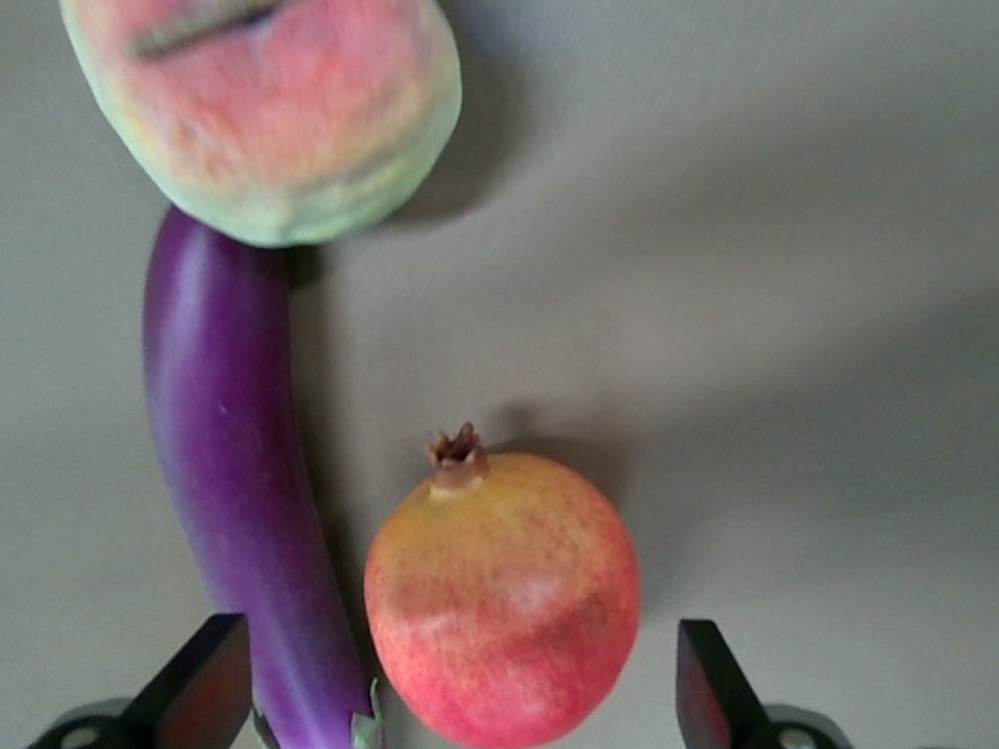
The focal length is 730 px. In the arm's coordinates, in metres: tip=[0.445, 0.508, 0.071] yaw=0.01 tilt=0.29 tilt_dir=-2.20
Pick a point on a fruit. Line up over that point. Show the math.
Fruit: at (502, 573)
Going straight down, the gripper lands at: (474, 619)
Error right in the picture ≈ 0.005 m
Error up in the picture ≈ 0.009 m
Picture right, in the arm's axes = (cos(yaw), sin(yaw)) = (cos(0.01), sin(0.01)) = (1.000, 0.010)
Picture up, in the arm's axes = (-sin(yaw), cos(yaw)) = (-0.010, 1.000)
Move = error right × picture right + error up × picture up = 0.005 × (1.000, 0.010) + 0.009 × (-0.010, 1.000) = (0.005, 0.009) m
Target = tip + move = (0.445, 0.508) + (0.005, 0.009) = (0.450, 0.517) m
Length of the move = √(0.005² + 0.009²) = 0.010 m
Lined up to begin with (within 0.02 m)? 0.010 < 0.02, so yes
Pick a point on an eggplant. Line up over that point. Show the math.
Eggplant: at (218, 331)
Going straight down, the gripper lands at: (474, 619)
Error right in the picture ≈ -0.075 m
Error up in the picture ≈ 0.057 m
Picture right, in the arm's axes = (cos(yaw), sin(yaw)) = (cos(0.01), sin(0.01)) = (1.000, 0.010)
Picture up, in the arm's axes = (-sin(yaw), cos(yaw)) = (-0.010, 1.000)
Move = error right × picture right + error up × picture up = -0.075 × (1.000, 0.010) + 0.057 × (-0.010, 1.000) = (-0.076, 0.056) m
Target = tip + move = (0.445, 0.508) + (-0.076, 0.056) = (0.369, 0.564) m
Length of the move = √((-0.076)² + 0.056²) = 0.094 m
Lined up to begin with (within 0.02 m)? 0.094 ≥ 0.02, so no
